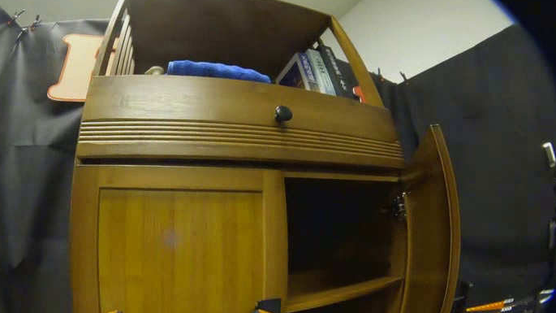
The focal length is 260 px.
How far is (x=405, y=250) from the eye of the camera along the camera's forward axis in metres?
0.404

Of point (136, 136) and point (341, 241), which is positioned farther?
point (341, 241)

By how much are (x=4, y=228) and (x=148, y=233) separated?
46.1 centimetres

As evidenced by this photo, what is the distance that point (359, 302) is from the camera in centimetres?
48.7

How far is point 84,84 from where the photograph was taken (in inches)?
22.27

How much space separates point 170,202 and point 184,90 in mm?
174

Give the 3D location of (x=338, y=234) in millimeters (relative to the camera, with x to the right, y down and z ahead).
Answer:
(156, 202, 598)

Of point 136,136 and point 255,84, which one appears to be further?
point 255,84

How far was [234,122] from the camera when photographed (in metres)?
0.336

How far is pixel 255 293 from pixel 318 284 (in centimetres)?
22.4

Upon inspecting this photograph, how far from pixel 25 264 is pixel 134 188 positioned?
1.554 ft

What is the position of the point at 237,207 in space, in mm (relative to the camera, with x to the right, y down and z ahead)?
(-47, 68, 298)

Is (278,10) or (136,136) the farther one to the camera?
(278,10)

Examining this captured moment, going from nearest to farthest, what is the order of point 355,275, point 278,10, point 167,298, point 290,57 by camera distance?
point 167,298
point 355,275
point 278,10
point 290,57

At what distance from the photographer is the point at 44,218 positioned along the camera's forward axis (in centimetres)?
40.8

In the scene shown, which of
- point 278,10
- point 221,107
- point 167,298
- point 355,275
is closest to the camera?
point 167,298

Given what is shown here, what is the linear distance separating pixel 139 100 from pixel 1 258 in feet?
1.708

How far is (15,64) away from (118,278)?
2.623ft

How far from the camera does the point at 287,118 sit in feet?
1.159

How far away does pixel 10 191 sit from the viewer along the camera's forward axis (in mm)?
354

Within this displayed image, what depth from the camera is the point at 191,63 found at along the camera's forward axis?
375 mm

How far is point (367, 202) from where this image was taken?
0.525 m

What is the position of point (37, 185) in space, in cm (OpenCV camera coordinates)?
(-55.6, 5.8, 41.4)
